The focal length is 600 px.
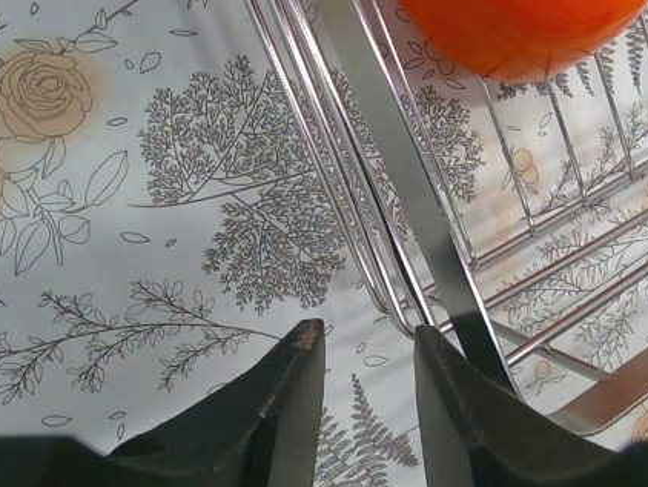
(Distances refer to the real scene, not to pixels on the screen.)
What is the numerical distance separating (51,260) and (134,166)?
39 millimetres

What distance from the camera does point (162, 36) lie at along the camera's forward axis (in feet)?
0.664

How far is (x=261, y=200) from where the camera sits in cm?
21.5

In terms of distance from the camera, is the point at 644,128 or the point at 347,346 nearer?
the point at 347,346

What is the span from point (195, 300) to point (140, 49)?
0.083 metres

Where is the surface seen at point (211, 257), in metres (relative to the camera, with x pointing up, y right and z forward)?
(-0.005, -0.038, 0.210)

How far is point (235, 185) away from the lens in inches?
8.34

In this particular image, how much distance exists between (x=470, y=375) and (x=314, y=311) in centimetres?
12.3

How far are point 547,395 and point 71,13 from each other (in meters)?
0.237

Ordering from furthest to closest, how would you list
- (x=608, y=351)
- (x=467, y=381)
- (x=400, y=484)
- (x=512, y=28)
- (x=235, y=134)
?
(x=608, y=351)
(x=400, y=484)
(x=235, y=134)
(x=512, y=28)
(x=467, y=381)

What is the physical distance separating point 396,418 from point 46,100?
16.6cm

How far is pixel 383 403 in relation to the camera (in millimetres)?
234

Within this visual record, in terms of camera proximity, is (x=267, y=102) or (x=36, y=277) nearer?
(x=36, y=277)

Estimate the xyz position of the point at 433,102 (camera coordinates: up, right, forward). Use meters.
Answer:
(0.056, 0.044, 0.238)

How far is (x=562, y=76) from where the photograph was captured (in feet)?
0.854

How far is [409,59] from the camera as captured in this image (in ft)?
0.767

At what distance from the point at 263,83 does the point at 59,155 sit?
7.0 centimetres

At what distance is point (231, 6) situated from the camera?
0.210m

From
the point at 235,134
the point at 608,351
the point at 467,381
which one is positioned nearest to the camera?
the point at 467,381

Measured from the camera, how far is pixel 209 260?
0.687 ft

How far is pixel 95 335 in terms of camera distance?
19.8 cm

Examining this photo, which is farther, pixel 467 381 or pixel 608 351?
pixel 608 351

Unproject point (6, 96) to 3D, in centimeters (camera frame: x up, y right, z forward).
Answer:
(4.4, -9.4, 18.8)
